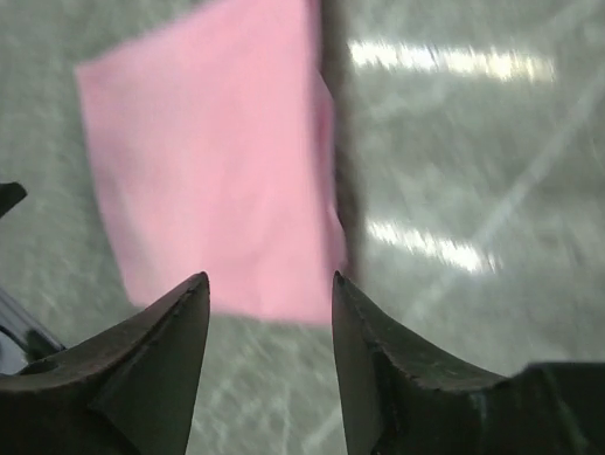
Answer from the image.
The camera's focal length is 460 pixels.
the point at (312, 88) distance to camera ... 25.4 centimeters.
extra depth of the point at (80, 213) over the point at (272, 187) ... 18.8 centimeters.
farther object (the point at (6, 22) | the point at (243, 47)) ... The point at (6, 22).
the point at (306, 268) range from camera ... 27.3 centimeters.
the point at (82, 114) camera range ... 44.0 centimeters.
